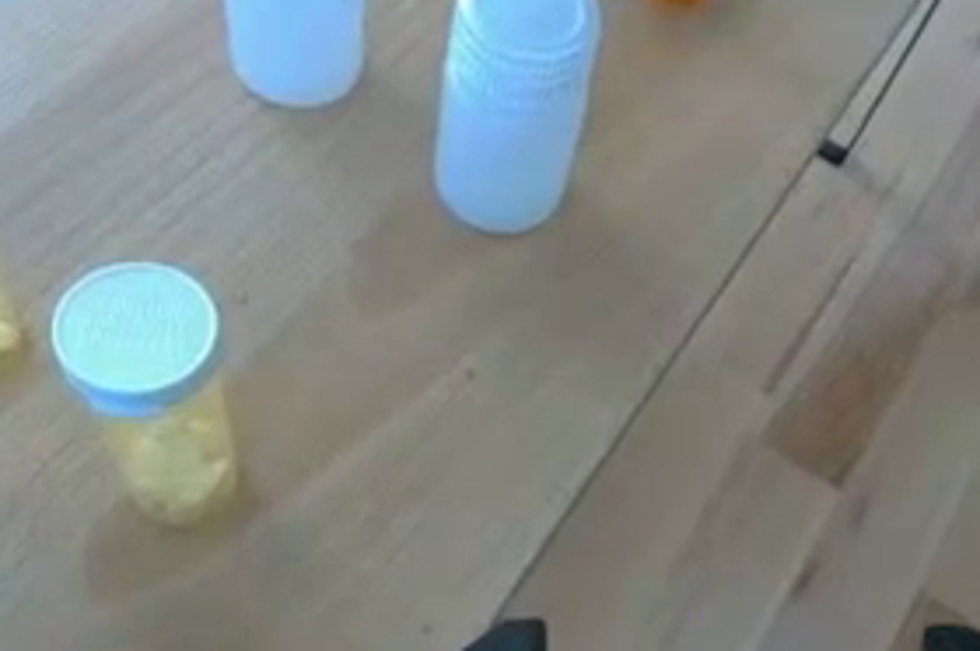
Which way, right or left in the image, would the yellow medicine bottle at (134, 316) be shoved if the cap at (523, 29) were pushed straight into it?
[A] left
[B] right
[A]
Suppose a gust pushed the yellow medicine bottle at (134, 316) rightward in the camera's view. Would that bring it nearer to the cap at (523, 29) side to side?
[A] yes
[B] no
[A]
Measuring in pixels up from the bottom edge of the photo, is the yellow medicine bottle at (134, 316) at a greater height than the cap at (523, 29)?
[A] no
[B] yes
[A]
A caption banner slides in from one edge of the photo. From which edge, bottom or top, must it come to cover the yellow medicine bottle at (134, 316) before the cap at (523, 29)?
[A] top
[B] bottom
[B]
